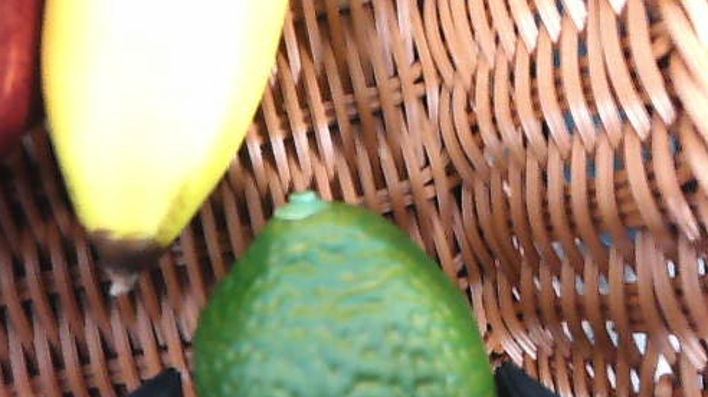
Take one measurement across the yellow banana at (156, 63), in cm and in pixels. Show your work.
Physical size ≈ 3.8 cm
Edges: (42, 48), (268, 79)
Apparent size = sqrt((268 - 42)^2 + (79 - 48)^2) = 228 px
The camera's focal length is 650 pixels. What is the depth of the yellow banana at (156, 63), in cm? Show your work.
Distance = focal length * physical size / apparent size = 650 * 3.8 / 228 = 10.8 cm
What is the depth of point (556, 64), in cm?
12.5
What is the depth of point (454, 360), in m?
0.107
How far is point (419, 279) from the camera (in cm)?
11.2
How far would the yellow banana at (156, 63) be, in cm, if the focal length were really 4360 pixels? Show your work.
Distance = focal length * physical size / apparent size = 4360 * 3.8 / 228 = 72.7 cm
